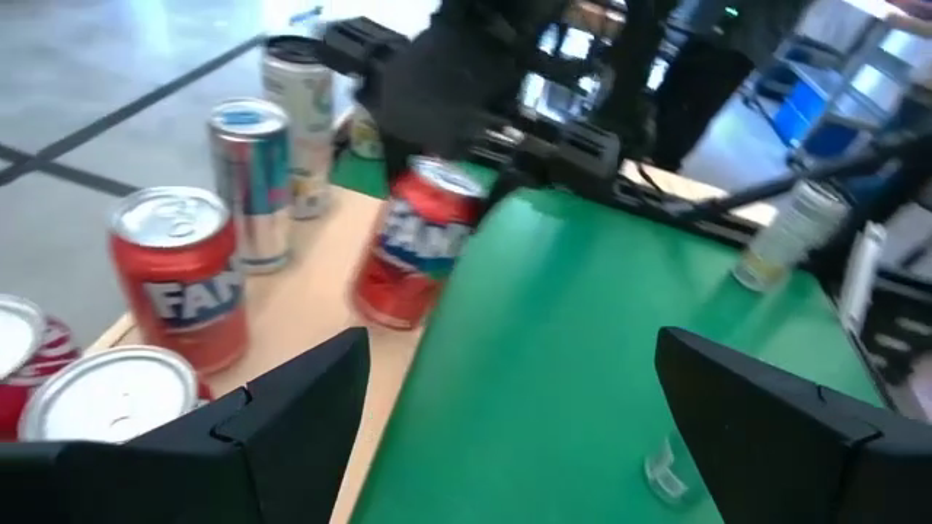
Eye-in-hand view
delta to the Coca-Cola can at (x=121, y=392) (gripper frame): left: 150 mm; down: 55 mm; forward: 61 mm
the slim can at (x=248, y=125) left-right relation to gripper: left
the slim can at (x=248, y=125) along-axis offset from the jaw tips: 245 mm
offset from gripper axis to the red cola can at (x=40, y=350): left: 190 mm; down: 43 mm
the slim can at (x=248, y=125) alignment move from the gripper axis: left: 167 mm; up: 36 mm
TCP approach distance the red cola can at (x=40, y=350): 73 mm
